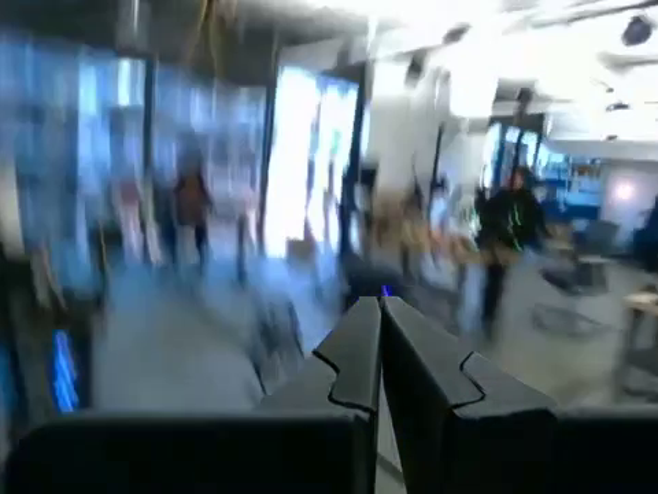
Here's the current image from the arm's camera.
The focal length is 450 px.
Which would the camera see as farther away: the spot at (143,334) or the spot at (529,110)?
the spot at (529,110)
Is the spot at (311,115) more distant from the camera than 7 meters?
no
Please estimate how far the spot at (143,334) lies from the spot at (81,111). A rough figure will do.
2.1 meters
From the camera, how far is the spot at (555,83)? A rough figure will do.
4.3 meters
If I'm looking through this camera, how far away is the spot at (638,63)? A rough figure will do.
4.0 meters
